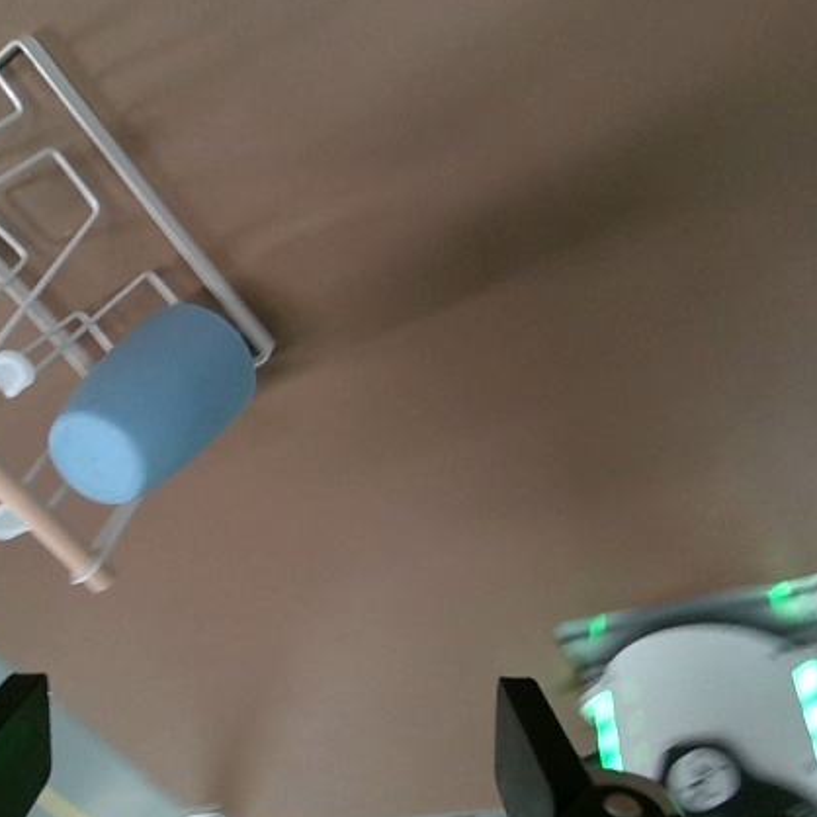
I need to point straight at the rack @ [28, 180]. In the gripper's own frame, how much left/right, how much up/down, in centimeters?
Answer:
16.9cm to the left / 17.0cm up
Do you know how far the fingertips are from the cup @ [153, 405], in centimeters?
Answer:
23.5cm
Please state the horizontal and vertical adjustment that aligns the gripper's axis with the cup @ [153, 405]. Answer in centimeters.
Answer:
7.6cm to the left / 4.2cm up
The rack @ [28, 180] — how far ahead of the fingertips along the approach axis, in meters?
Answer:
0.306m
